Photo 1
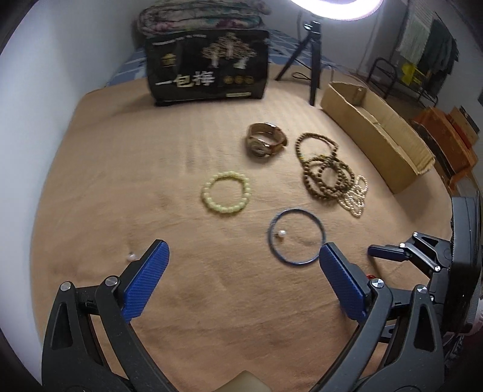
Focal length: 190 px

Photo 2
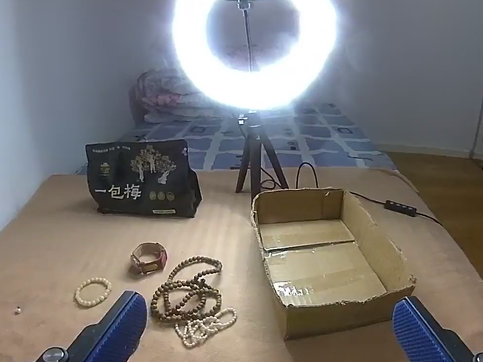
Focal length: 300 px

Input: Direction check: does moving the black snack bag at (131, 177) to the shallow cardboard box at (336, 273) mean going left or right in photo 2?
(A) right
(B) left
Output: (A)
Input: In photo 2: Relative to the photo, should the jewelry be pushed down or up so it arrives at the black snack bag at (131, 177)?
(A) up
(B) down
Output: (A)
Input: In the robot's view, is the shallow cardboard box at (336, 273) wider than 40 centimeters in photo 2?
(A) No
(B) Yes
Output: (A)
